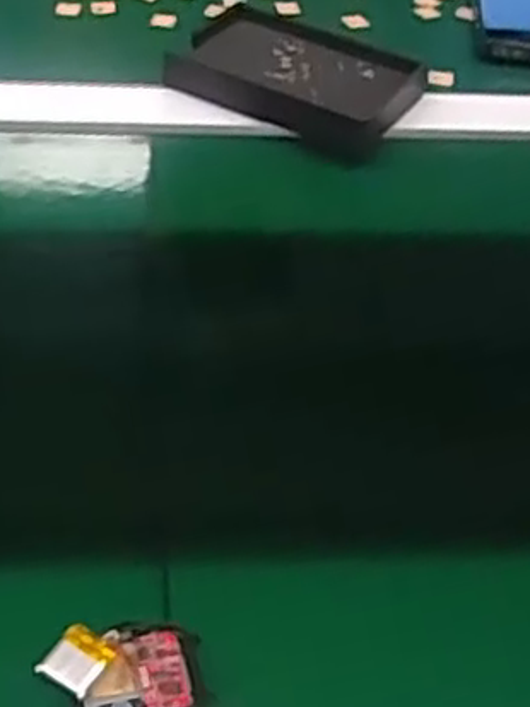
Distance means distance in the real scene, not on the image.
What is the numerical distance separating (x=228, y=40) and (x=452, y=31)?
0.17 m

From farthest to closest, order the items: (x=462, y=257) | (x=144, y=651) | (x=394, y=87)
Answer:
(x=462, y=257)
(x=394, y=87)
(x=144, y=651)

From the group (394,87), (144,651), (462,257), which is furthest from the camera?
(462,257)

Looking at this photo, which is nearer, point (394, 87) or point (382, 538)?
point (394, 87)

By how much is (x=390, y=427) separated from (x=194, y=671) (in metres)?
0.41

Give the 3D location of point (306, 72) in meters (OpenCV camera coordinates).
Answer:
(0.025, -0.170, 0.641)

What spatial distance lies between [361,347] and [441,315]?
6.2 cm

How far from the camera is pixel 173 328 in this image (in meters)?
0.77

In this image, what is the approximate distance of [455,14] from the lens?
76.0 cm

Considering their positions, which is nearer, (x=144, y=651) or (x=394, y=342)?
(x=144, y=651)

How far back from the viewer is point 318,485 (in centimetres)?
75.5

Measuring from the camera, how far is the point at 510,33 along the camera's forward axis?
0.73 m

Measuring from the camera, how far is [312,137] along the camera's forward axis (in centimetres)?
61.5

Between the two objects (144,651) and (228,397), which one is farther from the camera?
(228,397)

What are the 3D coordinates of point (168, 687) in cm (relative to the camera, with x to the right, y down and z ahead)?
(-3.3, 11.3, 35.4)

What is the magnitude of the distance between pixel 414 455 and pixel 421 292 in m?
0.12

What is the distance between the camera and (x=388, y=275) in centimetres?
75.2

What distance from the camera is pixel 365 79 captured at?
0.65 metres

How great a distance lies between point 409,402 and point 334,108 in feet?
0.74

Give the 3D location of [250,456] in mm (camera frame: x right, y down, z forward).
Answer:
(-10, 75, 760)

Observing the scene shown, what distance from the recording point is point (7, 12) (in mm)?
715

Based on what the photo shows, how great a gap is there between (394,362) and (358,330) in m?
0.04

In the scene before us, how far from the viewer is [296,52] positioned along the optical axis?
2.148ft
